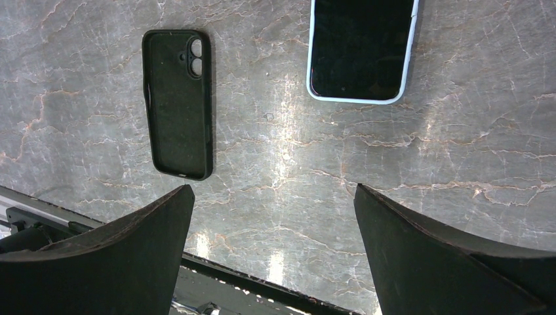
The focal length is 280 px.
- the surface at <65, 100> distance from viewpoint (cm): 36.9
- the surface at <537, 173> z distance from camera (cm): 20.1
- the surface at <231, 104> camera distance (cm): 27.9
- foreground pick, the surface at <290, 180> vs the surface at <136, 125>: surface at <290, 180>
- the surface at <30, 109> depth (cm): 40.2
